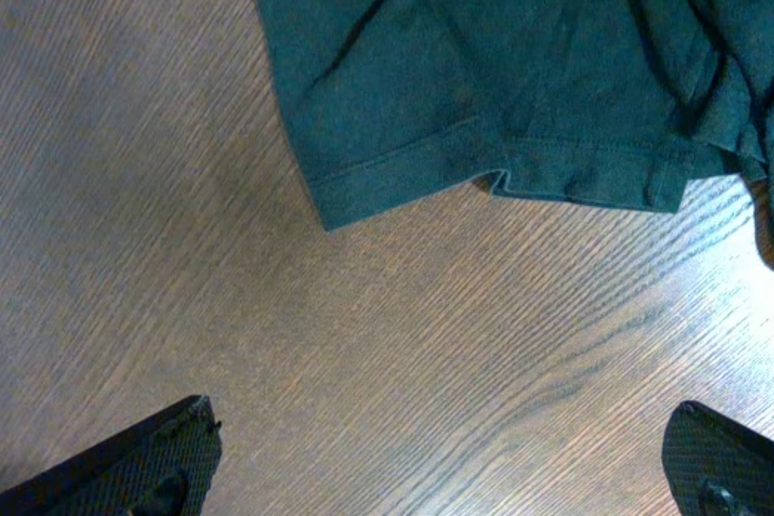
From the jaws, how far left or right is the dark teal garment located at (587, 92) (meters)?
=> Right: 0.060 m
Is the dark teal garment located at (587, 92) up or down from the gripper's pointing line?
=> Up
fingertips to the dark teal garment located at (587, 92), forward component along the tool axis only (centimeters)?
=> About 13.4 cm
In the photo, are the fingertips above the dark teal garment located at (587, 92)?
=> No
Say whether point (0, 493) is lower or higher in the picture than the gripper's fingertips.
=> Lower
